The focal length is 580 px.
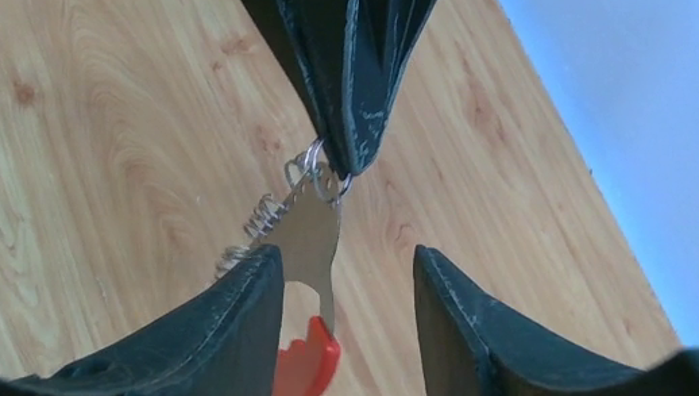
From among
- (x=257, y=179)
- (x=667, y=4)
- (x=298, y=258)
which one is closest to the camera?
(x=298, y=258)

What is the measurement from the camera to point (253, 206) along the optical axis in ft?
1.39

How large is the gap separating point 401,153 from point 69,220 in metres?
0.29

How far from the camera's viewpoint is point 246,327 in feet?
0.32

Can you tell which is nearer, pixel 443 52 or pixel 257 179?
pixel 257 179

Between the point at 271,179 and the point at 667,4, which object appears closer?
the point at 271,179

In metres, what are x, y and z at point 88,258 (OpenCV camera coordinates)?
(-0.156, 0.036, 0.345)

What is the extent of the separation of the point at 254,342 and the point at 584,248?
0.61 m

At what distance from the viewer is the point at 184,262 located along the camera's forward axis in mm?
378

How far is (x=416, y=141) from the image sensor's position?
55.5 cm

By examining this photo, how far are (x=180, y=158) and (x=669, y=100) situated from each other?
553 millimetres

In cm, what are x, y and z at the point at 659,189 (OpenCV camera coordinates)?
(37.0, -1.0, 68.5)

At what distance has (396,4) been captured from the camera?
18.0cm

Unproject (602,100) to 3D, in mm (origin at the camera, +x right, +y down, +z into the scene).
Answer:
(313, -120, 710)

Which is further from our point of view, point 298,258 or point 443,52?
point 443,52

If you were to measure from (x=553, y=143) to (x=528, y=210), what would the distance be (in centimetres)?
12.7

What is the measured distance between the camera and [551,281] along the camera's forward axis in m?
0.59

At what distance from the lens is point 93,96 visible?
1.266ft

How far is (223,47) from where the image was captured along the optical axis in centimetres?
46.5

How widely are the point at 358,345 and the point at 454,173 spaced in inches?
8.44

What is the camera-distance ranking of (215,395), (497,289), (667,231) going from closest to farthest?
1. (215,395)
2. (497,289)
3. (667,231)

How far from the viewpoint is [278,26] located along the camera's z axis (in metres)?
0.17

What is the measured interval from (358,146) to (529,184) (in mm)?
480
